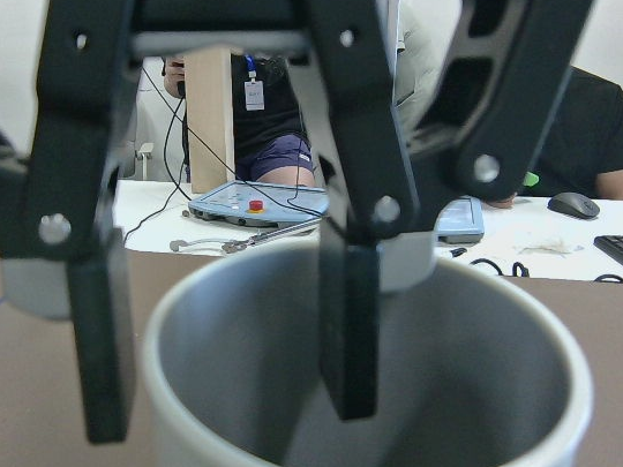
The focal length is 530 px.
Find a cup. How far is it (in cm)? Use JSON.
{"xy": [486, 388], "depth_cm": 12.9}
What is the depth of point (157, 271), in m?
0.67
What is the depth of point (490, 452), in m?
0.12
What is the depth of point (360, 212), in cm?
9.5
